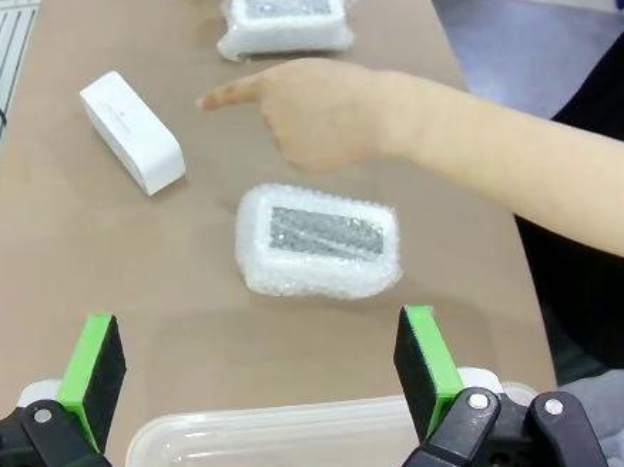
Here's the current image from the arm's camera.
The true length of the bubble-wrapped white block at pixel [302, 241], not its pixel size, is 150 mm.
